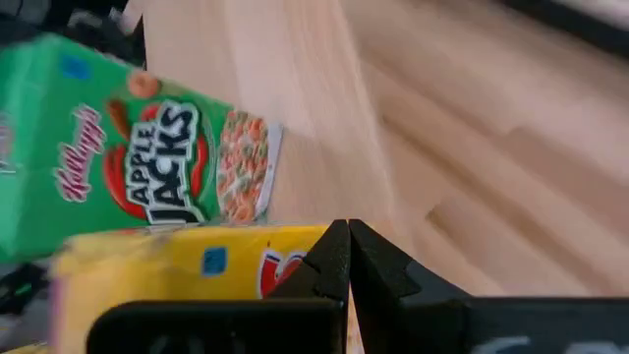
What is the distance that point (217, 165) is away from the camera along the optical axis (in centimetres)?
17.0

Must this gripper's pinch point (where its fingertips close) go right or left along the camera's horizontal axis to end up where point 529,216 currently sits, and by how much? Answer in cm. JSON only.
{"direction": "right", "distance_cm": 15.8}

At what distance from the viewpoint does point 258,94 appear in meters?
0.219

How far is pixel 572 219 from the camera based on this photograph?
0.240 metres

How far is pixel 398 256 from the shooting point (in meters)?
0.076

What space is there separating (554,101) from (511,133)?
38mm

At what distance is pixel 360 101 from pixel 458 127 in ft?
0.502

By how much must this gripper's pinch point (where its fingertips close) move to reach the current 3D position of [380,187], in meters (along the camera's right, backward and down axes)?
(0.021, -0.058, -0.014)

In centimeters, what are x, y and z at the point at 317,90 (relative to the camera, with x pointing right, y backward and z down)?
(-0.2, -19.3, -5.3)

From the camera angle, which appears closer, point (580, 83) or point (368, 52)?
point (580, 83)

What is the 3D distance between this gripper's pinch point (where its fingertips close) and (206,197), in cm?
9.1

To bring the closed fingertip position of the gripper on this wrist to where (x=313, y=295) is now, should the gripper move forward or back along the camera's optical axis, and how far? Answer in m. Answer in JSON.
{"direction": "back", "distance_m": 0.050}

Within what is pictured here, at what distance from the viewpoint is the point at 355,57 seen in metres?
0.183

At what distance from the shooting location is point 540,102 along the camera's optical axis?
25.8 cm

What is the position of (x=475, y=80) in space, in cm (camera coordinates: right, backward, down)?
(13.9, -28.4, -8.8)

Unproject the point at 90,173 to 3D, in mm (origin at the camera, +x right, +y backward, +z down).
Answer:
(-89, -122, -2)

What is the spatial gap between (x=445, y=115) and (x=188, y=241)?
0.265 meters

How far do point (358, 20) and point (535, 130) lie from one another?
0.214 m

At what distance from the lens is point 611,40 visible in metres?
0.231

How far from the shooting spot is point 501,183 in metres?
0.267

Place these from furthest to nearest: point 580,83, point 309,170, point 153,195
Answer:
1. point 580,83
2. point 309,170
3. point 153,195

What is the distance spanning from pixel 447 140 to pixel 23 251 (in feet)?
0.966

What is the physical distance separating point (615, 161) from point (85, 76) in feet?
1.066

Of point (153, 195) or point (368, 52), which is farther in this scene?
point (368, 52)

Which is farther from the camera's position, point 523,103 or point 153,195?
point 523,103

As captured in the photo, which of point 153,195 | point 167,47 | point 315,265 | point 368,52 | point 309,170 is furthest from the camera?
point 368,52

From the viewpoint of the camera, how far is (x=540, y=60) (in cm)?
26.0
